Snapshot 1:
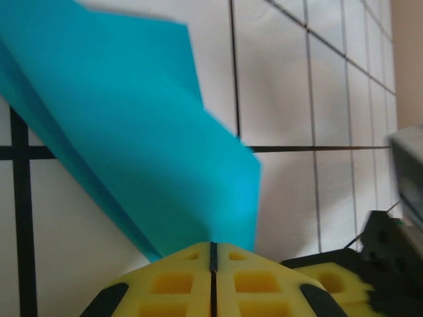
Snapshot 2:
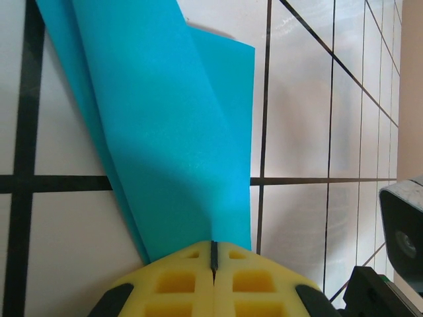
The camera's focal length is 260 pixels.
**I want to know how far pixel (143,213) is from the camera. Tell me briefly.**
Pixel (143,213) is at a depth of 0.077 meters.

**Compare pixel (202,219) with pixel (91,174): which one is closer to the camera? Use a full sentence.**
Between pixel (202,219) and pixel (91,174), the one that comes first in depth is pixel (91,174).

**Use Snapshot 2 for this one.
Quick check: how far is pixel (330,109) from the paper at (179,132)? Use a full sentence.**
As the crow flies, pixel (330,109) to the paper at (179,132) is 0.166 meters.

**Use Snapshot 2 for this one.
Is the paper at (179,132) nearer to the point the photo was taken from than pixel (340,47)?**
yes

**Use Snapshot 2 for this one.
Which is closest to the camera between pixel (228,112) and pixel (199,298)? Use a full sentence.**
When pixel (228,112) and pixel (199,298) are compared by distance to the camera, the closer is pixel (199,298).

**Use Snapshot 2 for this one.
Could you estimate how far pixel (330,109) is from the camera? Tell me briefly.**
The photo places pixel (330,109) at a depth of 0.207 meters.

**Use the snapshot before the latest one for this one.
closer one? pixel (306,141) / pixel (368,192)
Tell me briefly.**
Depth-wise, of pixel (306,141) and pixel (368,192), the nearer is pixel (306,141).

